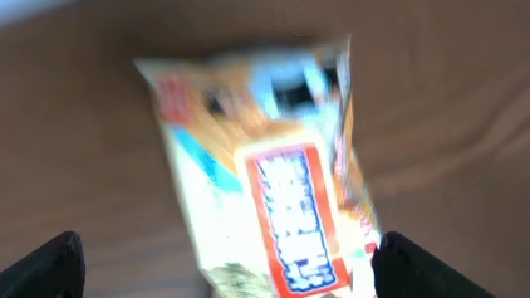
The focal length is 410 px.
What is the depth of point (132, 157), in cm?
26.3
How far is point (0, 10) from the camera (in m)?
0.251
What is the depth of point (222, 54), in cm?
29.1
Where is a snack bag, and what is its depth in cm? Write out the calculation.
Pixel: (255, 107)
Edge pixels: (184, 212), (362, 181)
Span in pixels = √((362 − 184)² + (212 − 181)²) = 181 px
Actual span ≈ 11.4 cm
Distance from the camera = focal length × actual span ÷ span in pixels = 410 × 11.4 ÷ 181 = 25.8 cm
